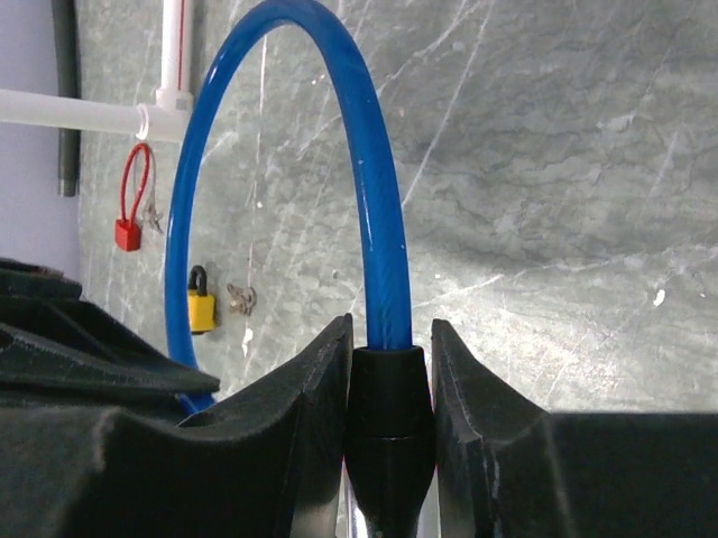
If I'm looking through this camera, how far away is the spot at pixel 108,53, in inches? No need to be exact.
~26 inches
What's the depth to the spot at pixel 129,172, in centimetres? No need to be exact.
~65 centimetres
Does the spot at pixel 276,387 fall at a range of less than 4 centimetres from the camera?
Nope
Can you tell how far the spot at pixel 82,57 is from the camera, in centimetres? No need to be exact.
~73 centimetres
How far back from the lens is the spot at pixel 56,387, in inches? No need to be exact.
~7 inches
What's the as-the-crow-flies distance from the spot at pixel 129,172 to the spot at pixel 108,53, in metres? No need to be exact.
~0.16 metres
